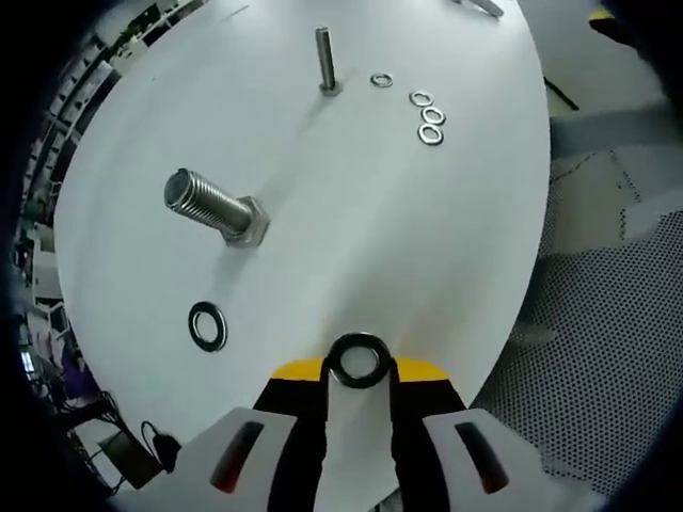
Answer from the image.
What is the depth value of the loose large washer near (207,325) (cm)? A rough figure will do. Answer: The loose large washer near (207,325) sits about 13cm away.
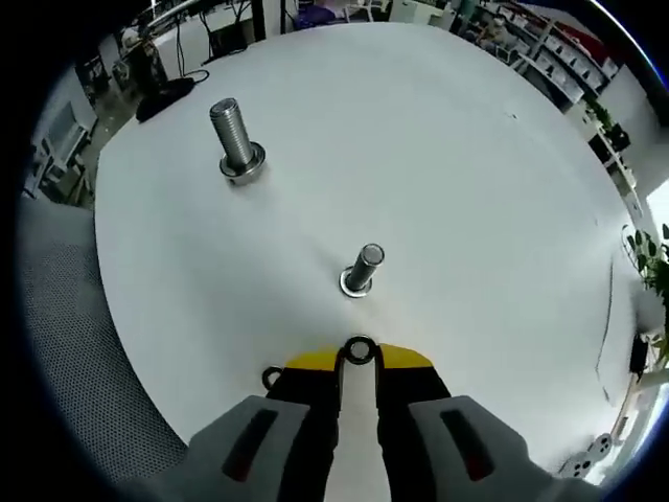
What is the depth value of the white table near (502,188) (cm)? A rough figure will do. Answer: The white table near (502,188) sits about 18cm away.
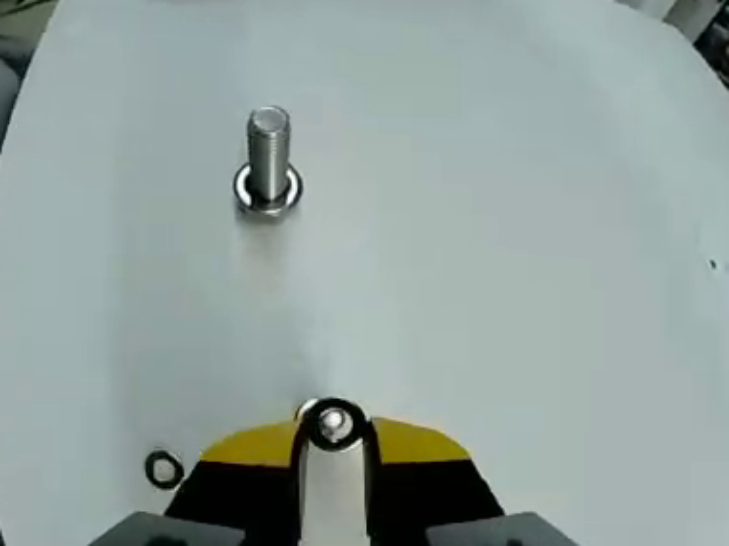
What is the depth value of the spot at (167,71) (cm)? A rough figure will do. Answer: The spot at (167,71) sits about 25cm away.
